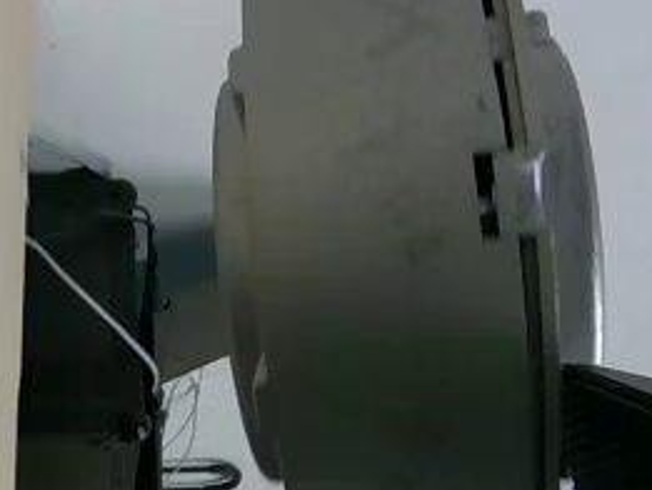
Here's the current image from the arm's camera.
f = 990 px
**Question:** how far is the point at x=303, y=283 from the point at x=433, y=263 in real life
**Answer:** 1.2 centimeters.

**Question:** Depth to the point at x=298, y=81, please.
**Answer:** 10.1 centimeters.

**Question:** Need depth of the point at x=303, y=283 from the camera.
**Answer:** 9.6 centimeters.

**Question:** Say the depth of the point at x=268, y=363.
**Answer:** 9.8 centimeters.

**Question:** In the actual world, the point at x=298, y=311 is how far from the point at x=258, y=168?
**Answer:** 1.5 centimeters.

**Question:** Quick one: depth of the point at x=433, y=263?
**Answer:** 9.6 centimeters.

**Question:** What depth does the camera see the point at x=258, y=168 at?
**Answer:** 9.8 centimeters.

